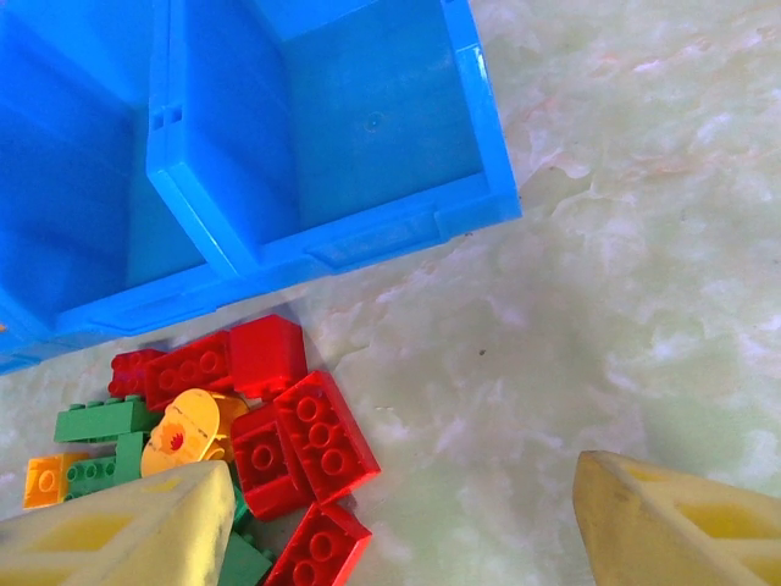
The gripper is, relative to the orange-yellow brick at (46, 473) in this image, on the right.
As viewed by the camera, the gripper fingers sit, relative to the small green plastic brick at (99, 421), on the right.
